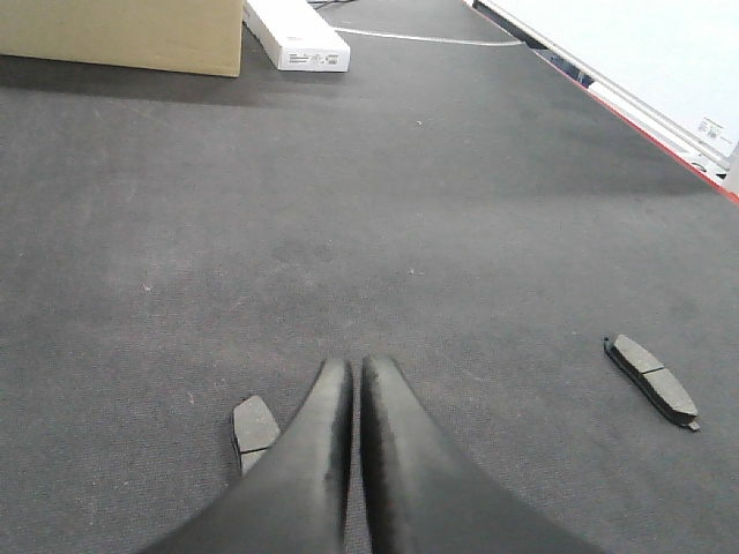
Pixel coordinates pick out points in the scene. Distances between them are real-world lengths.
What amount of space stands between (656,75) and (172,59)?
90.0 cm

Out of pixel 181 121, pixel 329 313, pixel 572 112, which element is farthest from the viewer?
pixel 572 112

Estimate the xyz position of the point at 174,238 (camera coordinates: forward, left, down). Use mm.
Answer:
(610, 192, -16)

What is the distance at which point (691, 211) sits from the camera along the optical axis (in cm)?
86.7

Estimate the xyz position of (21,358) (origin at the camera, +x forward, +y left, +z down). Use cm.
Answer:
(45.7, 26.4, 8.3)

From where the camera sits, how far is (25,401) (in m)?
0.43

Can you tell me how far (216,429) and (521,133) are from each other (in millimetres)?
775

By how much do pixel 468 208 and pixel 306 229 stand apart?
235 mm

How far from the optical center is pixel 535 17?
1480mm

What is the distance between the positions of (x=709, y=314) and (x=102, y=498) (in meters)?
0.65

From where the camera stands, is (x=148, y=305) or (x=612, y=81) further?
(x=612, y=81)

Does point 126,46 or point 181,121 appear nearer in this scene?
point 181,121

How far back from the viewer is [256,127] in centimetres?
85.0

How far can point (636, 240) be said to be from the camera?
772 millimetres

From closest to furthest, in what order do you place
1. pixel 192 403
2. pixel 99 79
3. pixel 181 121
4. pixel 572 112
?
1. pixel 192 403
2. pixel 181 121
3. pixel 99 79
4. pixel 572 112

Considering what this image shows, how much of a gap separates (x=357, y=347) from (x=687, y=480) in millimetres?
294

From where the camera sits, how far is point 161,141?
2.532 ft

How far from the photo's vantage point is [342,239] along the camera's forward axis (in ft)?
2.17

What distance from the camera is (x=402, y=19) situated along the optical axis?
4.814ft

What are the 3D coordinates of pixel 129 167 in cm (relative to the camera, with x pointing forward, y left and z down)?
(70.5, 27.7, -10.5)

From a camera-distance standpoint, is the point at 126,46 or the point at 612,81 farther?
the point at 612,81

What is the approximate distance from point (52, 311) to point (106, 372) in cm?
8.8

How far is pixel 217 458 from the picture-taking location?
1.370 feet
